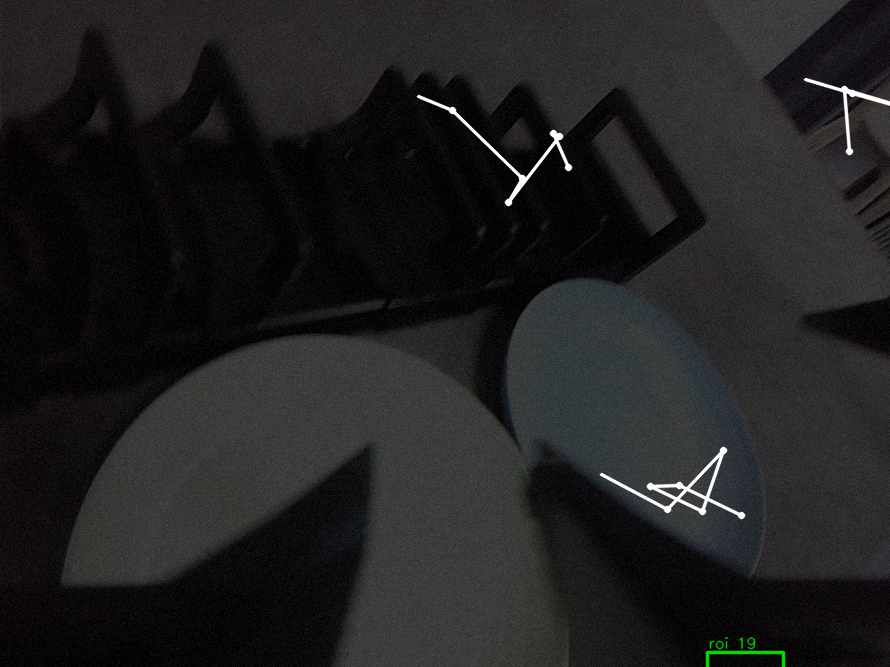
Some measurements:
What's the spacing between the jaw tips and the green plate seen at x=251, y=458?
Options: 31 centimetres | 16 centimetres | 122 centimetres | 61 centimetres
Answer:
16 centimetres
